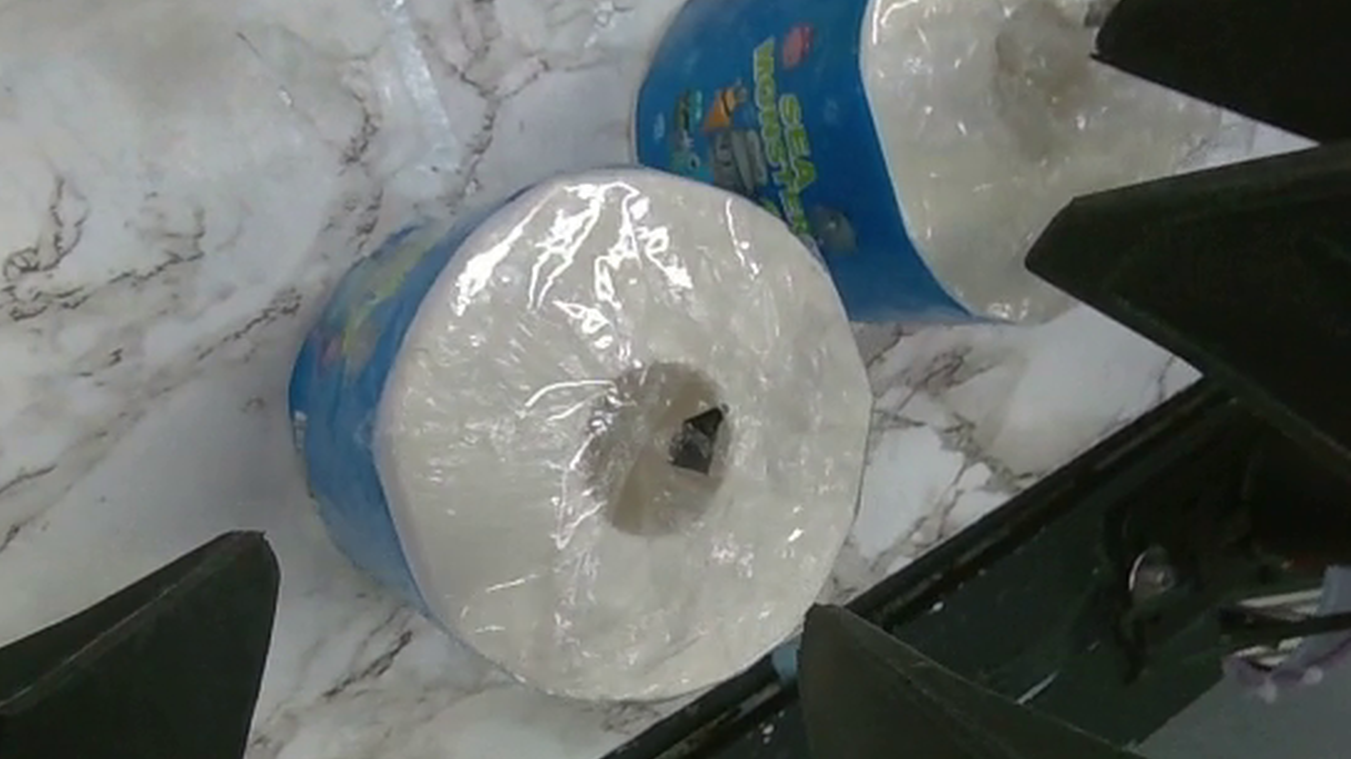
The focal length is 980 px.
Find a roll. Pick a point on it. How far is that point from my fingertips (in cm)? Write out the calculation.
Where the fingertips would meet: pixel (519, 630), depth: about 14.9 cm
Roll: pixel (580, 401), depth: about 18.7 cm
Forward = object depth - fingertip depth = 18.7 - 14.9 = 3.8 cm
Right of the fingertips: about 1.0 cm
Down from the fingertips: about -3.9 cm
Distance = sqrt(forward^2 + right^2 + down^2) = sqrt(3.8^2 + 1.0^2 + (-3.9)^2) = 5.5 cm
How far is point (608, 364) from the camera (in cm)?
18.9
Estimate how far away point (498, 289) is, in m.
0.178
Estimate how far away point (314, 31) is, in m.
0.253
